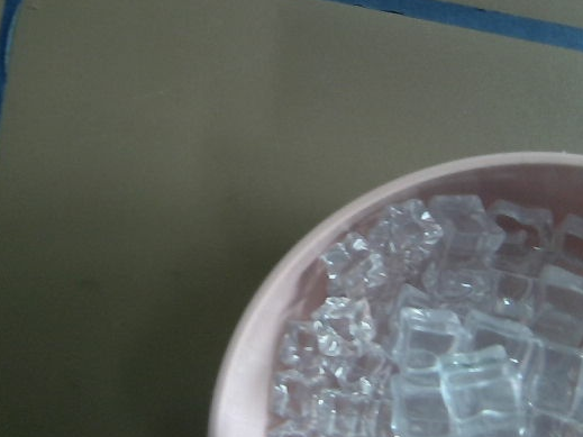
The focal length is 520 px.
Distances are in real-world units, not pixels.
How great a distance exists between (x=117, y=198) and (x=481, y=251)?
0.180 meters

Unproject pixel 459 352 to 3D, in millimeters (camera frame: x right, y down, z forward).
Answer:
(66, 53, 208)

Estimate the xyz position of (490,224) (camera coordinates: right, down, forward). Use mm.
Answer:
(79, 2, 207)

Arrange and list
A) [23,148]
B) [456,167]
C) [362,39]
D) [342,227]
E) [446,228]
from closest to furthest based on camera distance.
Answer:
[456,167], [342,227], [446,228], [362,39], [23,148]

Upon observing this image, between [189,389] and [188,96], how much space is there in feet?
0.504

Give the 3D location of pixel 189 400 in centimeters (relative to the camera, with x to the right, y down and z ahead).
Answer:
(-5.4, 9.6, 27.7)

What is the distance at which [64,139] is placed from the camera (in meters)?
0.271

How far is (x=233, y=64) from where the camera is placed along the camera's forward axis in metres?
0.259

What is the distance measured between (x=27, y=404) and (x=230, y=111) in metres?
0.196

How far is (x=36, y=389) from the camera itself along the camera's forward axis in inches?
11.20

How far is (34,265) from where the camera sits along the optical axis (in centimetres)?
27.8

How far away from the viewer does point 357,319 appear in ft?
0.695

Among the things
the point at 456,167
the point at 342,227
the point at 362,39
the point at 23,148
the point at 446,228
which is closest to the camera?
the point at 456,167

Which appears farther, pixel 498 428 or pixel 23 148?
pixel 23 148

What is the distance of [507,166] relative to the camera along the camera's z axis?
0.526 feet

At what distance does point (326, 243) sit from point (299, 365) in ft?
0.198

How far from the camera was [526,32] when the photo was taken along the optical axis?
0.245 metres

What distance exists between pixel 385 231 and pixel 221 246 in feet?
0.322

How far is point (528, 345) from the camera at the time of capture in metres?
0.205

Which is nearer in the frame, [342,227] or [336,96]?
[342,227]

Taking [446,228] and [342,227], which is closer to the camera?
[342,227]

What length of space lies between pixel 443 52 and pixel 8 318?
267 millimetres

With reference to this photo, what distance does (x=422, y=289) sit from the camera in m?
0.209
